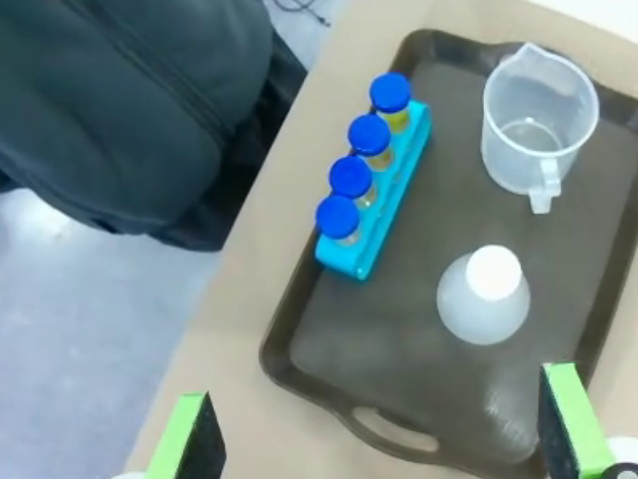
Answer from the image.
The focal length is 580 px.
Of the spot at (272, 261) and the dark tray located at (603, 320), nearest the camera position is the dark tray located at (603, 320).
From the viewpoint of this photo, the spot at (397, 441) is 510 mm away.
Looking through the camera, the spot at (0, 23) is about 383 mm away.
